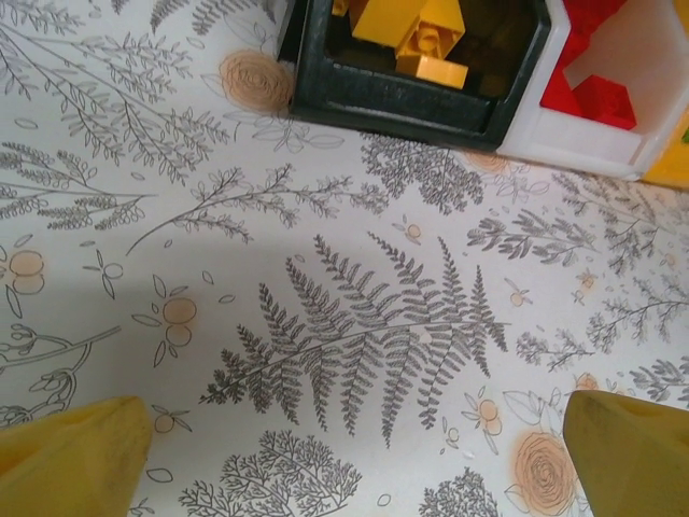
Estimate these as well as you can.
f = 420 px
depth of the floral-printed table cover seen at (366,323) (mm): 202
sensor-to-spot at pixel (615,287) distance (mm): 277
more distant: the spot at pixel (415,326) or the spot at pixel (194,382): spot at pixel (415,326)
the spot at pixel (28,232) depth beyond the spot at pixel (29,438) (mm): 89
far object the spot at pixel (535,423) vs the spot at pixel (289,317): spot at pixel (535,423)
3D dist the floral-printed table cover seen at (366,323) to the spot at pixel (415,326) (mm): 27
